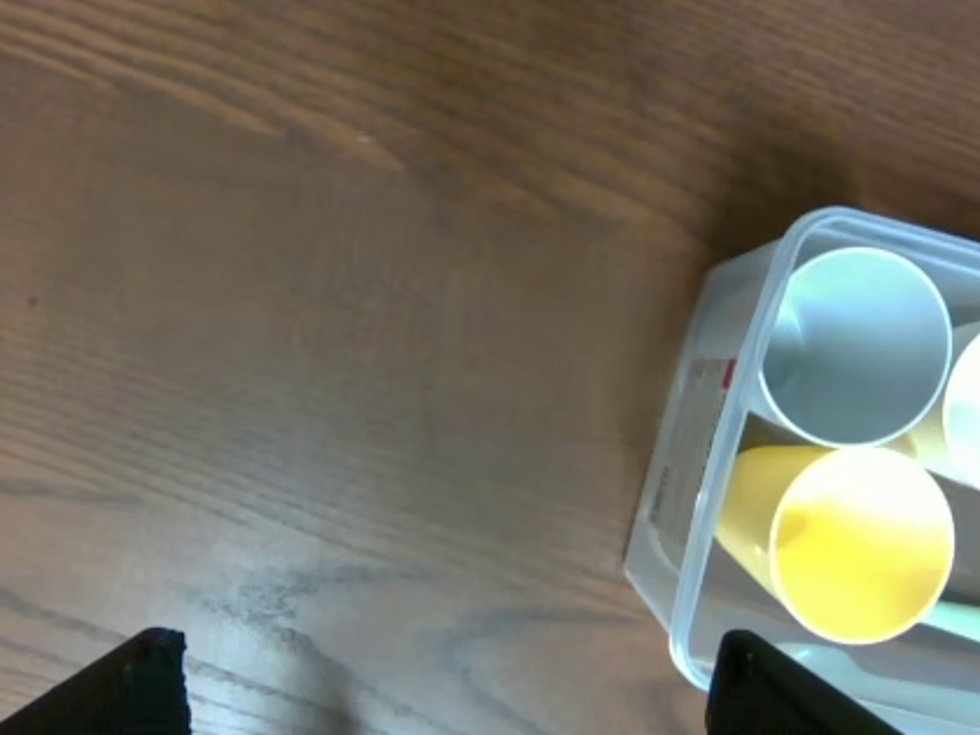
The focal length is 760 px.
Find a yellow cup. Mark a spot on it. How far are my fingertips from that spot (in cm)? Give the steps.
Where the fingertips would meet: at (429, 670), depth ≈ 9.5 cm
Yellow cup: at (834, 528), depth ≈ 32.1 cm
Ahead = object depth - fingertip depth = 32.1 - 9.5 = 22.6 cm
Right of the fingertips ≈ 17.0 cm
Down from the fingertips ≈ 2.0 cm
Total distance = √(ahead² + right² + down²) = √(22.6² + 17.0² + 2.0²) = 28.4 cm
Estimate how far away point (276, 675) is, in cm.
36.8
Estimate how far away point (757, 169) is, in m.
0.365
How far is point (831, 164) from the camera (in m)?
0.367
